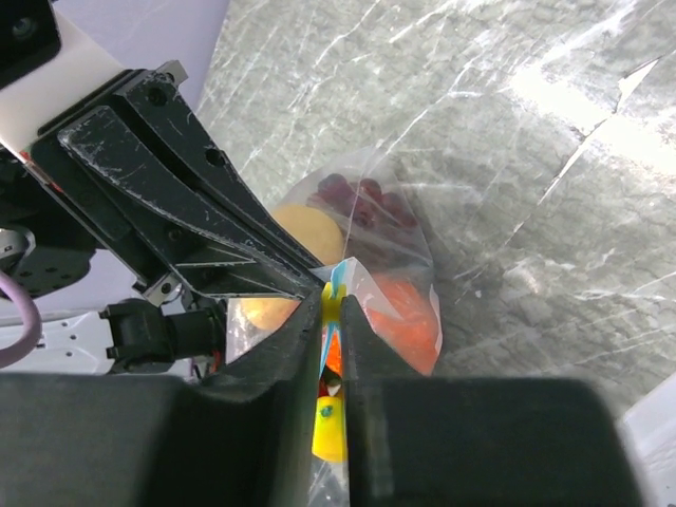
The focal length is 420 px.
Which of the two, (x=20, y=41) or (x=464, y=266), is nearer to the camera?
(x=20, y=41)

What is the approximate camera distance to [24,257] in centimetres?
24.7

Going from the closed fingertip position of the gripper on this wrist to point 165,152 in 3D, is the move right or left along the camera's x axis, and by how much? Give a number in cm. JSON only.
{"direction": "left", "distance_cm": 6.9}

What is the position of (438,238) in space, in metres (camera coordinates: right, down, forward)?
(0.074, -0.011, 0.332)

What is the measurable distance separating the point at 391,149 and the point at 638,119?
0.597 ft

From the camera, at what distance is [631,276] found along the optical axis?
0.240 meters

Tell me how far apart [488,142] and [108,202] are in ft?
0.811

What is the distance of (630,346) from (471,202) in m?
0.137

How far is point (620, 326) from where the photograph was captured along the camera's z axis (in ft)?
0.801

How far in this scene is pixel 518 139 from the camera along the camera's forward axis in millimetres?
285

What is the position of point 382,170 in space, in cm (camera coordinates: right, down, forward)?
(3.3, -7.2, 37.1)

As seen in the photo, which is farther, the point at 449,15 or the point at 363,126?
the point at 363,126

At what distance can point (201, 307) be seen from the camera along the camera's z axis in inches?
23.84

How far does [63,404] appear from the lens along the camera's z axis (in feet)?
0.107

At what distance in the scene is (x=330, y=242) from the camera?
0.824ft

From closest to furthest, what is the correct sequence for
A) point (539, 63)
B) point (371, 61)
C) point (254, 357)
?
point (254, 357) → point (539, 63) → point (371, 61)

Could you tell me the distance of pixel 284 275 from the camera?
182mm

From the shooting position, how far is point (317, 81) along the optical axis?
0.434 m

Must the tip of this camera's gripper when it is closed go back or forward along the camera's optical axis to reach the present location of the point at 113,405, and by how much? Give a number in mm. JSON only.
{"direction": "back", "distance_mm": 112}

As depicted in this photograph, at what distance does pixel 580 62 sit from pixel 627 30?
0.027 meters

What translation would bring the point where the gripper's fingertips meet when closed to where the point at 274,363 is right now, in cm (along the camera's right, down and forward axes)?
(-1.0, 0.6, -5.9)

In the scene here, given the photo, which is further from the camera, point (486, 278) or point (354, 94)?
point (354, 94)

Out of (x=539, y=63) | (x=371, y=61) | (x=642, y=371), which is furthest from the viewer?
(x=371, y=61)

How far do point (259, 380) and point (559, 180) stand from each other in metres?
0.254

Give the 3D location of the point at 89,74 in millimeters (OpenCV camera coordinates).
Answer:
(-103, -71, 164)

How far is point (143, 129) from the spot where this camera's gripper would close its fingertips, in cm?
10.4

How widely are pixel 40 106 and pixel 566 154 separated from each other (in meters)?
0.279
